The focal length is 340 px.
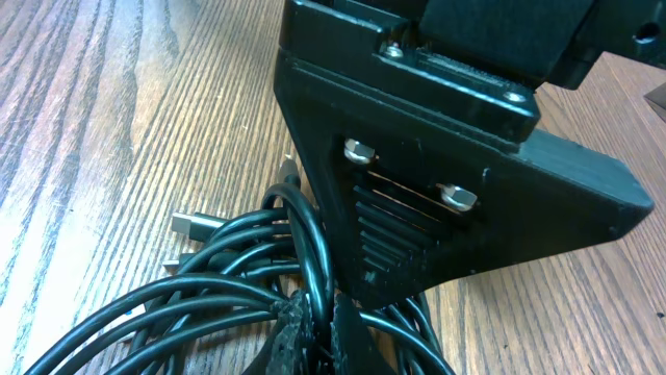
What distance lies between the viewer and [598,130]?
27.1 cm

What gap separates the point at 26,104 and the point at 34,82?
0.54 inches

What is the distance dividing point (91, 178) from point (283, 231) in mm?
88

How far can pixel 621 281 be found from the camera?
19.4 centimetres

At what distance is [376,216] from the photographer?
0.083 meters

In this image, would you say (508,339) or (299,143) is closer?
(299,143)

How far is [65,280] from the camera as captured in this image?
122 millimetres

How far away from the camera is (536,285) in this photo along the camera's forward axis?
0.177 m

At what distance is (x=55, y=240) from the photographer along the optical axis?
127mm

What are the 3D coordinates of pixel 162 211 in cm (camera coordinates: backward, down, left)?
(-14.4, 1.1, 7.2)

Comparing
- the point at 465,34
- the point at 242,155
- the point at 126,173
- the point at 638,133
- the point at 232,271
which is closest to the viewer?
the point at 465,34

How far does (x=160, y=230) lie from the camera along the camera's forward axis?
0.140m

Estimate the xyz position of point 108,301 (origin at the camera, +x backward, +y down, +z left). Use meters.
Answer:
(-0.122, 0.042, 0.081)

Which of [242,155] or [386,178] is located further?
[242,155]

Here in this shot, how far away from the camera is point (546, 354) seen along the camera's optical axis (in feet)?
0.519

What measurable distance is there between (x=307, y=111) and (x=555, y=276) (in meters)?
0.185

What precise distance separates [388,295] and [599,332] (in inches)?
5.85
